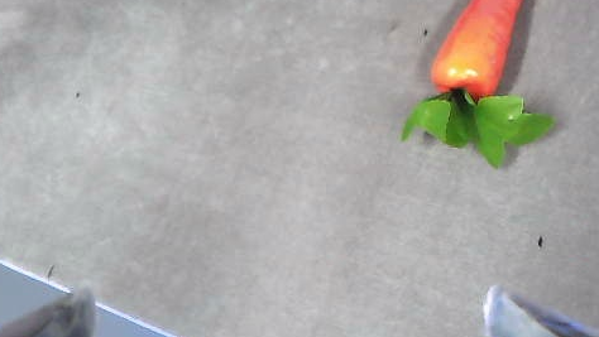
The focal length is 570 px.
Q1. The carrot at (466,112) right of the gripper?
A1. Yes.

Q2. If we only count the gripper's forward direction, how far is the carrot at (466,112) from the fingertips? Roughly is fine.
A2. Approx. 219 millimeters.

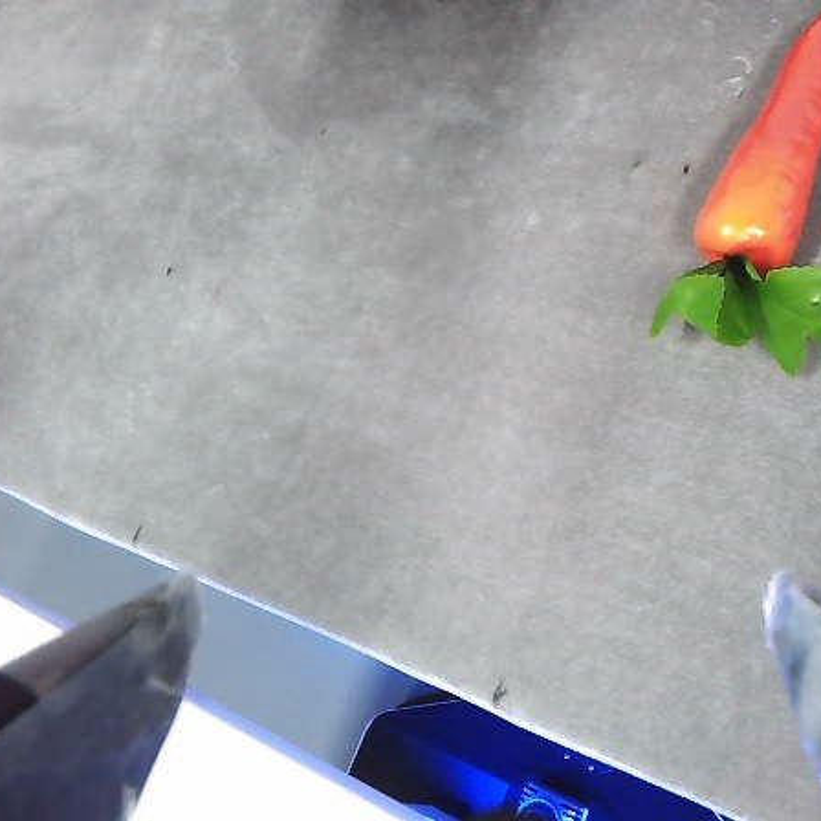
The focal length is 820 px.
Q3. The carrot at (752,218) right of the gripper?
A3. Yes.

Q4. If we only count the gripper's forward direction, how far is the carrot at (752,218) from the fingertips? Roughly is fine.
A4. Approx. 218 millimeters.

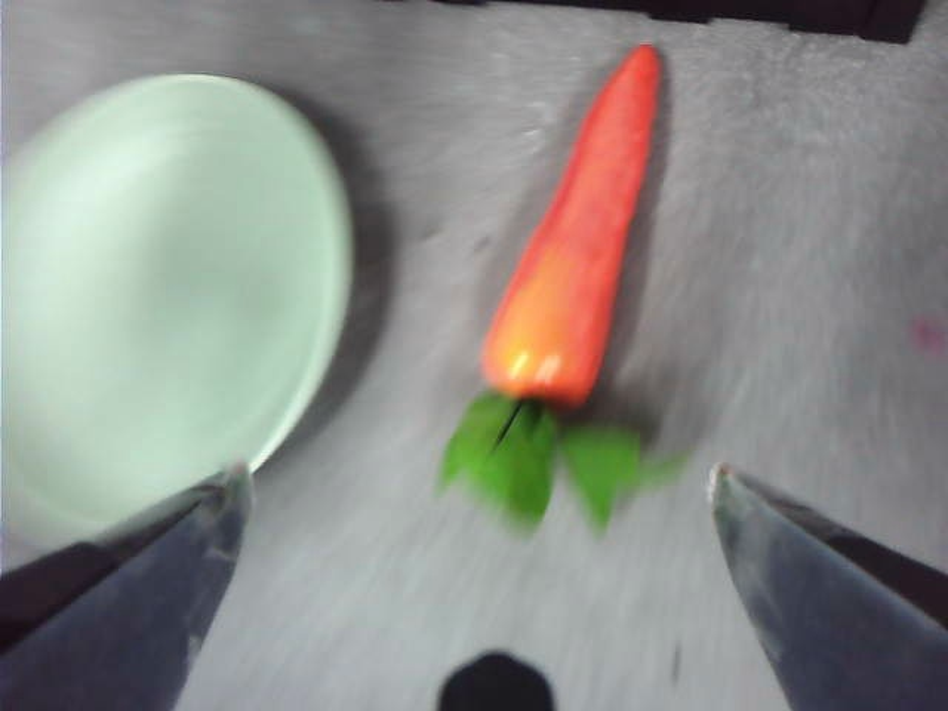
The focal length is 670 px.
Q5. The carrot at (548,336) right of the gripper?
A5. Yes.

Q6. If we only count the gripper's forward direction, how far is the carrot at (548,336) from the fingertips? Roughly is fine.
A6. Approx. 92 millimeters.

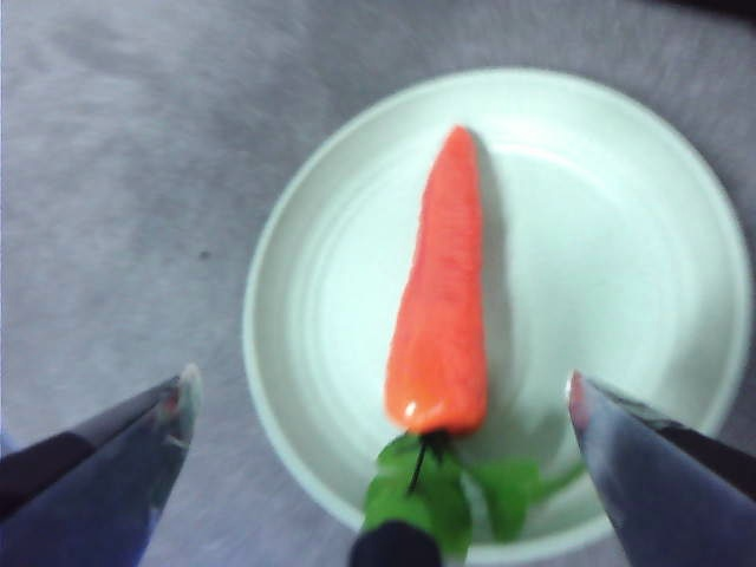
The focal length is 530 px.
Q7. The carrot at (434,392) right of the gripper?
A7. Yes.

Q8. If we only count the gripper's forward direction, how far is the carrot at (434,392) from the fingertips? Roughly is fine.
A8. Approx. 48 millimeters.

